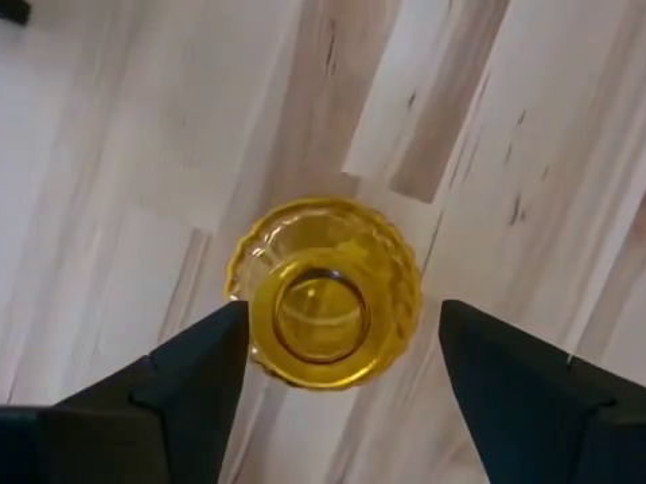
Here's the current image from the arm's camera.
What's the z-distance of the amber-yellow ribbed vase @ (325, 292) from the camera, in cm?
11.3 cm, roughly.
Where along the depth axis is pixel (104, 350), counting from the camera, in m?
About 0.208 m from the camera.
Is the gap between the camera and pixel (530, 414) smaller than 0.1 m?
yep
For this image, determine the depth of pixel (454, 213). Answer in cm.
Roughly 20.1 cm.
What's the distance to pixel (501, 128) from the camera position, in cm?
Approximately 19.7 cm.
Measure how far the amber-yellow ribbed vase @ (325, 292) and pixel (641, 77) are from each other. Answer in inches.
I'd say 7.2 in.
